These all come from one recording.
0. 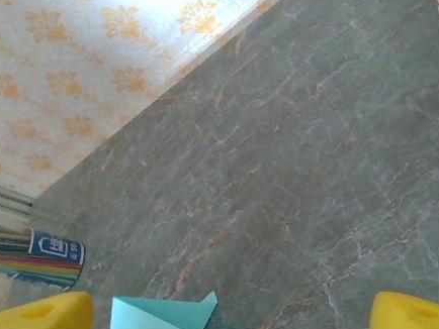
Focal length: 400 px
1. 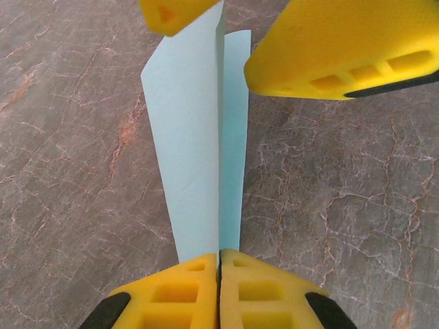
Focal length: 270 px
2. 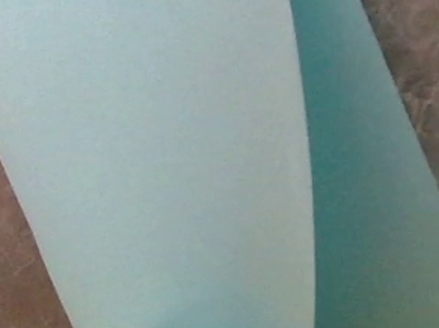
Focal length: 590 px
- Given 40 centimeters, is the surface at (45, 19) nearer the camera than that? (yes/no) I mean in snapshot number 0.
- No.
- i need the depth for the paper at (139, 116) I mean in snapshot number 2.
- Roughly 11.1 centimeters.
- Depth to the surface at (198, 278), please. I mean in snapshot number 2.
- Roughly 11.0 centimeters.
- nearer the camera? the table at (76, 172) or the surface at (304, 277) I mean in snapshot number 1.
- The surface at (304, 277).
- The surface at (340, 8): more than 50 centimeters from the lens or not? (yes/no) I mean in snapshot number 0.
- No.
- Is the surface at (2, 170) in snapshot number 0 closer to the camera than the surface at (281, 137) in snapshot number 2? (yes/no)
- No.
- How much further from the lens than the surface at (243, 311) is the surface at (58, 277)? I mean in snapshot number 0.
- Roughly 20.6 centimeters.
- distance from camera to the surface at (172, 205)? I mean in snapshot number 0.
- Roughly 43.1 centimeters.
